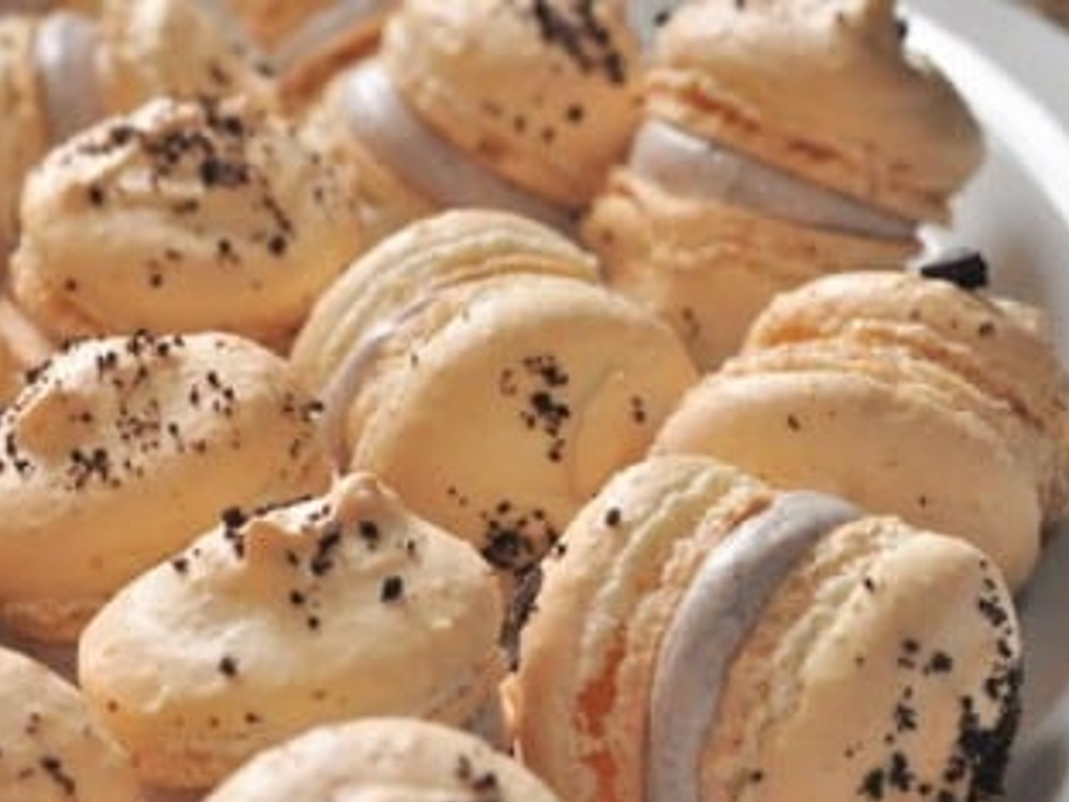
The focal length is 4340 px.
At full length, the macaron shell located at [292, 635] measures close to 3.4cm.
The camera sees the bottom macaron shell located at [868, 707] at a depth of 35.1cm.
